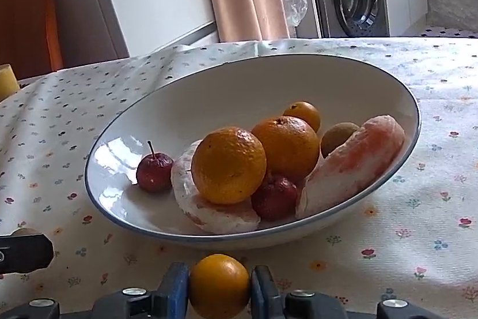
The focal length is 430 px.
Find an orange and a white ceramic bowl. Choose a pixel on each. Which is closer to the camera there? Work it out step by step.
Orange: at (230, 162), depth ≈ 20.8 cm
White ceramic bowl: at (243, 92), depth ≈ 33.3 cm
Compare the depths: 20.8 < 33.3
Closer to the camera: orange
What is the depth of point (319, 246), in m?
0.213
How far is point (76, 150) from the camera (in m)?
0.371
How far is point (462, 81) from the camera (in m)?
0.318
